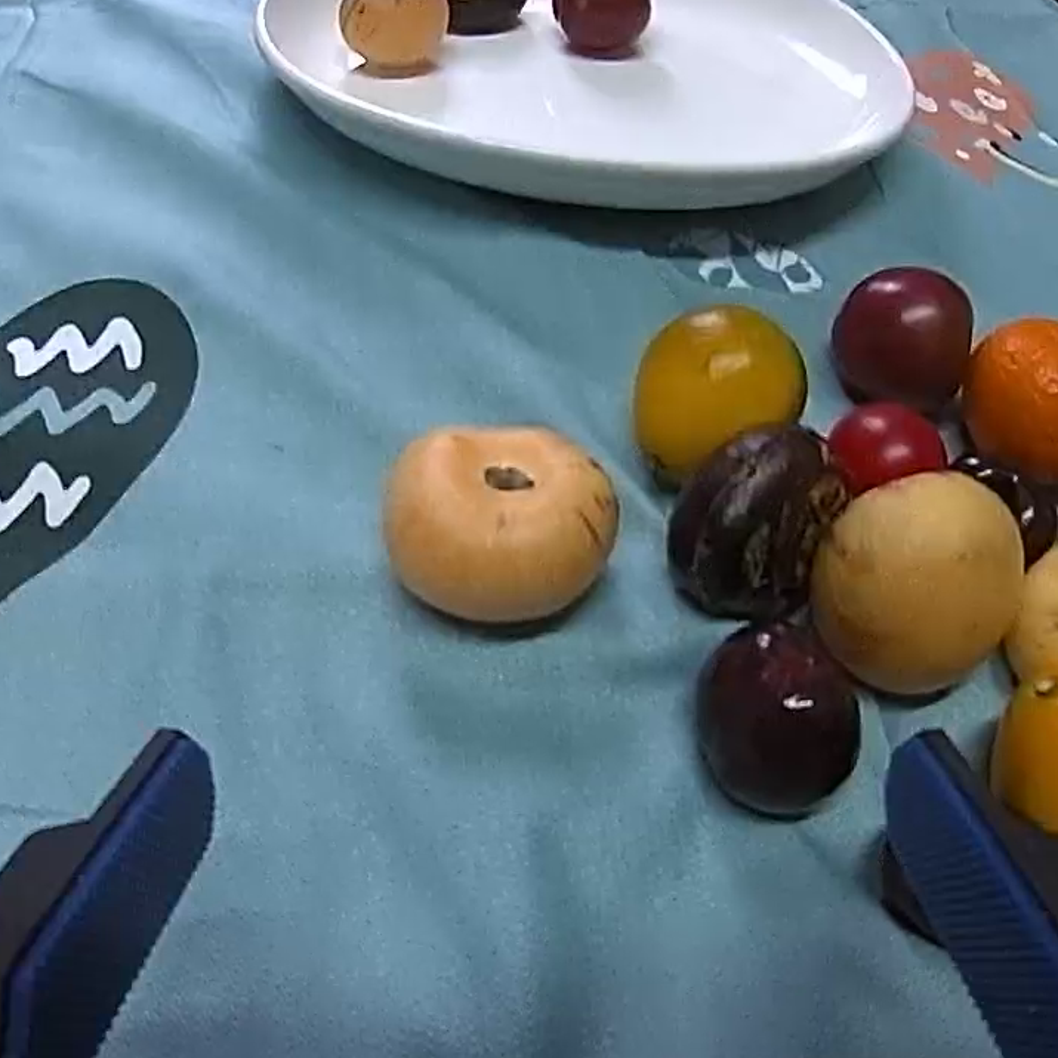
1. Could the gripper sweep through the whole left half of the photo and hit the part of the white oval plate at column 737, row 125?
no
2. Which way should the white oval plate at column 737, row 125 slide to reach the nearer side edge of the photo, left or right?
right
